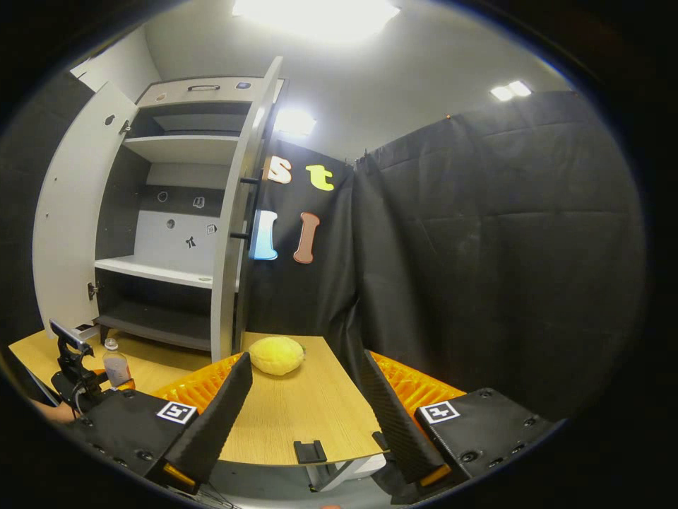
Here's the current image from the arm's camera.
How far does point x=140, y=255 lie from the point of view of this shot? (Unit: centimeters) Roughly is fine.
The camera is 65 cm from point x=140, y=255.
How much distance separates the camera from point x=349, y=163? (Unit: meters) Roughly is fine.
1.81 m or so.
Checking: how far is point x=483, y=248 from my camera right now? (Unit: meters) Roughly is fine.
It's 0.74 m away.
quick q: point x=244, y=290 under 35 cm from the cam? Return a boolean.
False
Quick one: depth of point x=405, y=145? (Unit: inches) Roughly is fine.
Around 46 in.
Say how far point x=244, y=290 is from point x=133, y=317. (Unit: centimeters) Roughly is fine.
44 cm or so.
